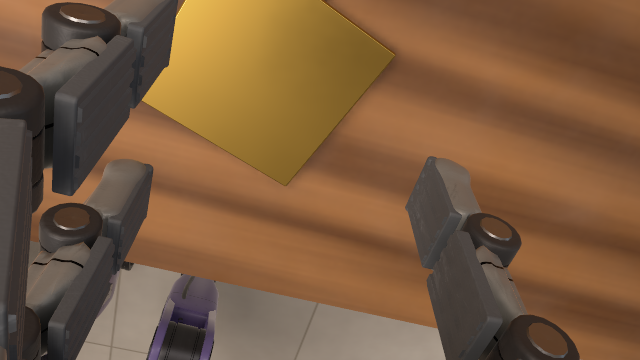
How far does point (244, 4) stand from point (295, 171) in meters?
0.088

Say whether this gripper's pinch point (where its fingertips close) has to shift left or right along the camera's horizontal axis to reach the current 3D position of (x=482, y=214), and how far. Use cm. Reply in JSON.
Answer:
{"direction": "right", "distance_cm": 5.1}

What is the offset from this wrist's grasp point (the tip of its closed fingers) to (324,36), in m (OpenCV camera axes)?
(0.010, -0.064, 0.092)

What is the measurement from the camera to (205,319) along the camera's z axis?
3.153ft

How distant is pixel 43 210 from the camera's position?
306mm

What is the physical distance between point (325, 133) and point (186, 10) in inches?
3.37

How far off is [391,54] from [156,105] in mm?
114

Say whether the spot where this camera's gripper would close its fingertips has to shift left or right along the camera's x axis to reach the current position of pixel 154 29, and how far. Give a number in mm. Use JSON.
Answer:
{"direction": "left", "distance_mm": 29}

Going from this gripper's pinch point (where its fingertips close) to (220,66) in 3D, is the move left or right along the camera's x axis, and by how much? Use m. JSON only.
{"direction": "left", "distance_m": 0.038}

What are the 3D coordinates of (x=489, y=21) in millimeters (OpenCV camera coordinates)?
(75, -70, 244)

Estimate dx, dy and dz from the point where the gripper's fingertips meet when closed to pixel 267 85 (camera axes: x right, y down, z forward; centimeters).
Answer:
(-1.6, -4.4, 10.5)

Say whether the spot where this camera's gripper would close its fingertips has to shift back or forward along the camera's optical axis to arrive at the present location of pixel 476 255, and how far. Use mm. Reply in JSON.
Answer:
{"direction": "back", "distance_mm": 22}

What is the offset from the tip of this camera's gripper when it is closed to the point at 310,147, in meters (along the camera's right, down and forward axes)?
(0.003, -0.016, 0.123)

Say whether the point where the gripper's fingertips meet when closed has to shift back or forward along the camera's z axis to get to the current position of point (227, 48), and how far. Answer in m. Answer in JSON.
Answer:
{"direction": "forward", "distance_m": 0.095}

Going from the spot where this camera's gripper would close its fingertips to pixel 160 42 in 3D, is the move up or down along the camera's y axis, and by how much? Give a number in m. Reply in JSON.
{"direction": "up", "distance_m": 0.033}

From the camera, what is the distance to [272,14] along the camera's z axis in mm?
241

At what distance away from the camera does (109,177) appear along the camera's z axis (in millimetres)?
160

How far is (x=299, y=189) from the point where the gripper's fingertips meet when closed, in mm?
141

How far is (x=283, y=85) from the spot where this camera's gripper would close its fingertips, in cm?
11.4

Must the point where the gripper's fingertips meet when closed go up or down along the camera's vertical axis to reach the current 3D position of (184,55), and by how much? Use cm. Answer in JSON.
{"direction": "up", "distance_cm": 5.7}
